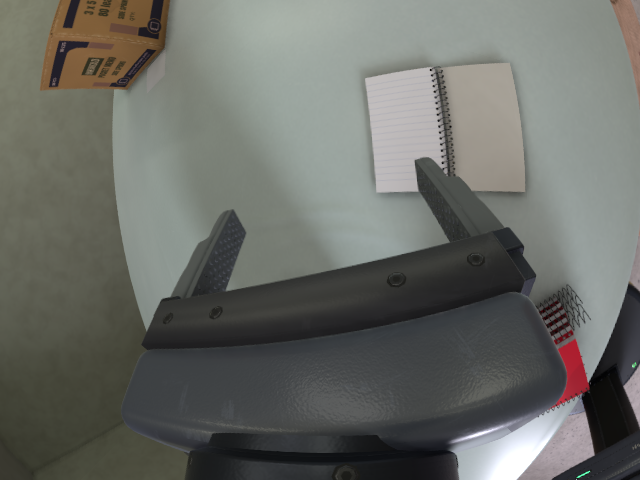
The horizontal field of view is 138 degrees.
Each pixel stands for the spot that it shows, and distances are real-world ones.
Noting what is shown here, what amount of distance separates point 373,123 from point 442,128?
0.238ft

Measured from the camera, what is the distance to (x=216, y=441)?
0.039 meters

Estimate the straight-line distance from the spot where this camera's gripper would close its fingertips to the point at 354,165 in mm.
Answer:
149

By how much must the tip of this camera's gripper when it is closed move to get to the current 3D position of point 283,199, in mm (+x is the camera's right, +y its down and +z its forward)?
(-51, -29, 193)

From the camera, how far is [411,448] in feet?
0.109

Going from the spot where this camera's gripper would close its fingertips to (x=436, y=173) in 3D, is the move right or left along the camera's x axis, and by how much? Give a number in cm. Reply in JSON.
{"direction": "right", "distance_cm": 5.4}

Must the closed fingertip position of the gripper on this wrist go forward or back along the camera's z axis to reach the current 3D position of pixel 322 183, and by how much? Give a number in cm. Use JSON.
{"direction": "forward", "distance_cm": 15.8}

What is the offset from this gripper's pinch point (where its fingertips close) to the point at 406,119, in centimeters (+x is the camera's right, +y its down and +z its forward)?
(8.4, -9.5, 8.3)

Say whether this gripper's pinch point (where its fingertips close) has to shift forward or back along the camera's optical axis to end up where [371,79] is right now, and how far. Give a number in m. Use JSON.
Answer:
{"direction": "forward", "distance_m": 0.090}

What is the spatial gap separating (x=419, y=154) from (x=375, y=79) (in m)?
0.094

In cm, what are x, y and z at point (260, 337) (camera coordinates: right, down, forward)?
(-1.4, 2.3, 6.0)

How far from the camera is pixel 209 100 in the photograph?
1.255ft

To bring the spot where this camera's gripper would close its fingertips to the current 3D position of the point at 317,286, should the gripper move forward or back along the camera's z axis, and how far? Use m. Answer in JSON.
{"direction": "back", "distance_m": 0.087}

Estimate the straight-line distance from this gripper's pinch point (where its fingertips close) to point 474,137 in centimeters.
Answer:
17.1

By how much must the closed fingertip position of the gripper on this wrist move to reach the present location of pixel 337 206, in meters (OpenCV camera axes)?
(0.018, -0.014, 0.155)

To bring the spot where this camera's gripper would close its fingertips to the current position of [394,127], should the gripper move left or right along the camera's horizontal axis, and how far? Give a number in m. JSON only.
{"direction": "right", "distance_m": 0.073}

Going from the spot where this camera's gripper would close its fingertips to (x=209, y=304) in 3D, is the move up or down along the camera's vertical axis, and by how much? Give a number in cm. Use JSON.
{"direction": "down", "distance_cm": 4.4}

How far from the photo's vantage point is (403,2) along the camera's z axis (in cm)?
20.2

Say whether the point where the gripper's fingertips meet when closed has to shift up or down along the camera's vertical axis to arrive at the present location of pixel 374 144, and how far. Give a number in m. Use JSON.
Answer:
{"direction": "up", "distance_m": 0.075}

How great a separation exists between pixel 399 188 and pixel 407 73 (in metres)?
0.122
